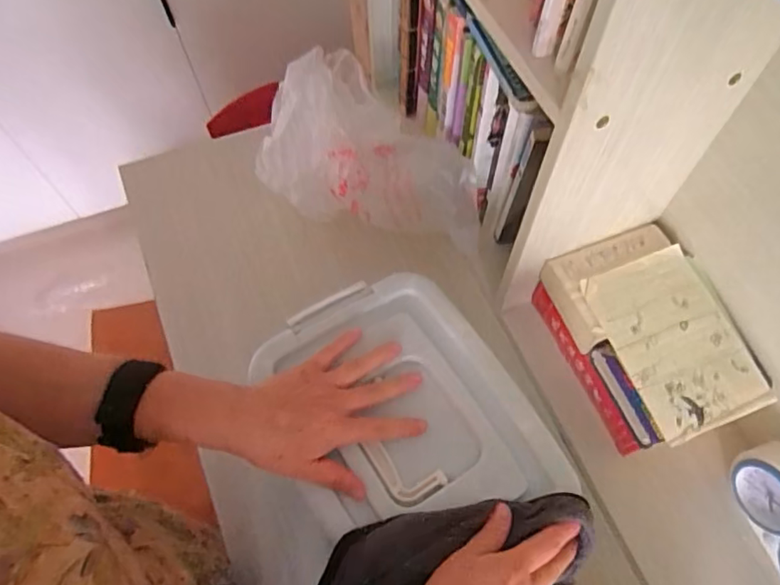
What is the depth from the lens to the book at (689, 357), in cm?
58.3
